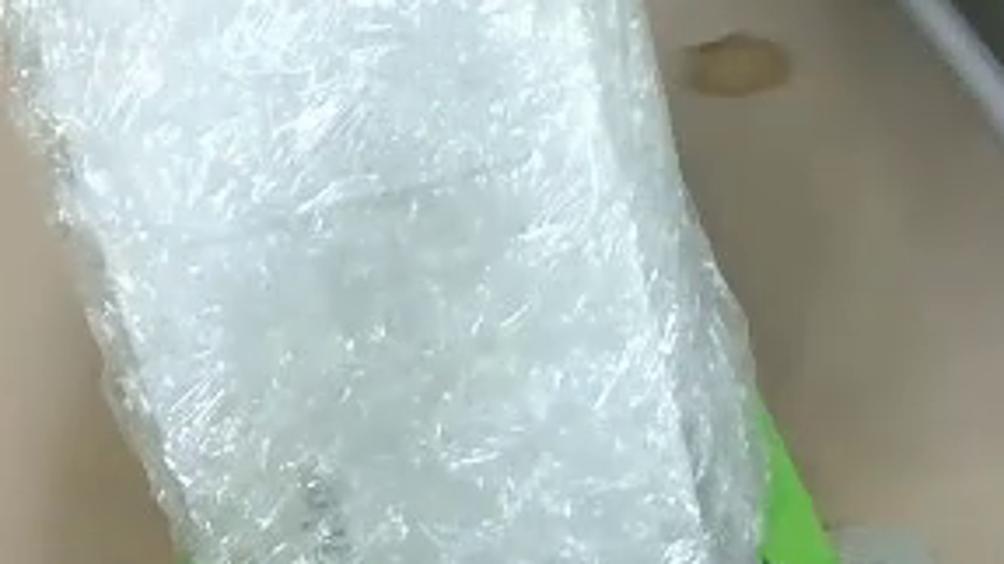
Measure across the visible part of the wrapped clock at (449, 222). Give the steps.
Physical size ~ 5.1 cm
Endpoints: (99, 340), (673, 148)
Size in pixels = sqrt((673 - 99)**2 + (340 - 148)**2) = 605 px
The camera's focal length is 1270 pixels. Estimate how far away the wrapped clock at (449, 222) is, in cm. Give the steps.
Depth = focal length * physical size / size in pixels = 1270 * 5.1 / 605 = 10.7 cm
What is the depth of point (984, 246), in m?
0.197
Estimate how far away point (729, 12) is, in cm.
19.4
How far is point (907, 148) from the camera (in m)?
0.195
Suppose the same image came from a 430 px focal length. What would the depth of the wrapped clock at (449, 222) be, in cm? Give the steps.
Depth = focal length * physical size / size in pixels = 430 * 5.1 / 605 = 3.6 cm
